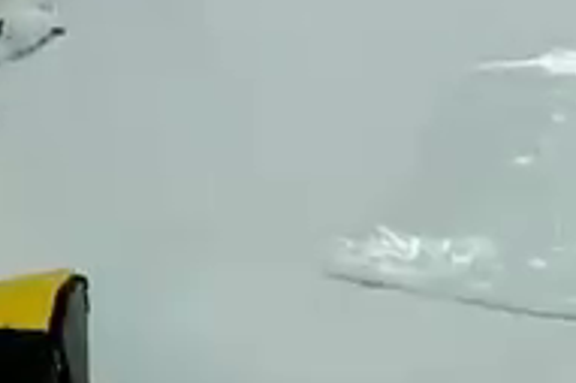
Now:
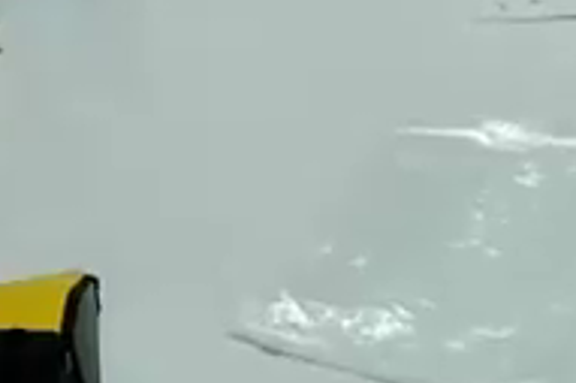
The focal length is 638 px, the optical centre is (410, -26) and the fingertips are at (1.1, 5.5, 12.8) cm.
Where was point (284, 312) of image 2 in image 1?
[378, 245]
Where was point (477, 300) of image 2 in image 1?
[556, 221]
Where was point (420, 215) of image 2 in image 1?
[494, 146]
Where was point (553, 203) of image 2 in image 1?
out of view
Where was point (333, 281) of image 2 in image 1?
[417, 214]
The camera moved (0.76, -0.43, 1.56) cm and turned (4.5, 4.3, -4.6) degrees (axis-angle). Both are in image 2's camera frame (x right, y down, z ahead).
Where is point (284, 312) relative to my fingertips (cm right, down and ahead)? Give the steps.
Match in image 1: (378, 245)
Lens distortion: too large to triangulate
Estimated depth: about 29.1 cm
Right of the camera: about -6.5 cm
Down from the camera: about 17.4 cm
Offset = (right, down, depth) - fingertips = (-6.5, 17.4, 29.1) - (1.1, 5.5, 12.8) = (-7.6, 11.9, 16.3) cm
Is that point where the fingertips would close? no
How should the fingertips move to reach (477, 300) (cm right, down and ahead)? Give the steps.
Match in image 1: (556, 221)
Lens distortion: too large to triangulate
Estimated depth: about 28.1 cm
Right of the camera: about 3.3 cm
Down from the camera: about 15.9 cm
Offset = (right, down, depth) - fingertips = (3.3, 15.9, 28.1) - (1.1, 5.5, 12.8) = (2.2, 10.4, 15.3) cm
Is that point where the fingertips would close? no
